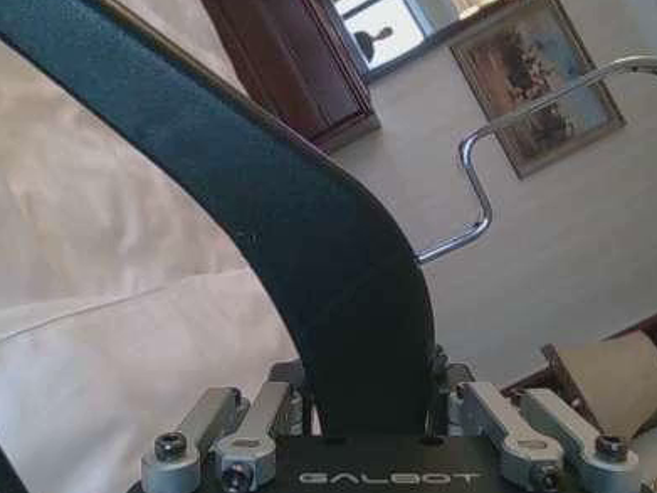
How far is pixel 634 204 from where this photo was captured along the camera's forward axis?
11.160ft

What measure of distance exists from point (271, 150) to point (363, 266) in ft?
0.12

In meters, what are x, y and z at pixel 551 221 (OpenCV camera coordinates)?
(1.183, -0.136, 3.467)

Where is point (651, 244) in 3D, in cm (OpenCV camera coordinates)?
(168.1, -1.1, 340.0)

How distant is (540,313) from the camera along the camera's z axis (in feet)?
11.49

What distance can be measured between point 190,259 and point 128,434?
1.123ft

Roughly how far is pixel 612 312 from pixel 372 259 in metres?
3.62

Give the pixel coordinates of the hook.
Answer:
(625,64)

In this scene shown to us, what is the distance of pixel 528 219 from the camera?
11.431 ft

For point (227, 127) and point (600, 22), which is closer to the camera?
point (227, 127)

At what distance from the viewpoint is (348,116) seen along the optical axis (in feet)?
10.20

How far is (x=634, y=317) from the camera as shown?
3.43 metres

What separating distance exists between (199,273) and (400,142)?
2.92 metres

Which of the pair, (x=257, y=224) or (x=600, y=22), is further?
(x=600, y=22)

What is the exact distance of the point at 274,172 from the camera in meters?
0.15

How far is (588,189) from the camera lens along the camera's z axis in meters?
3.43

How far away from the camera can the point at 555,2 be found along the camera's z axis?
11.104ft

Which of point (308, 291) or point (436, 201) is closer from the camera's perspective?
point (308, 291)
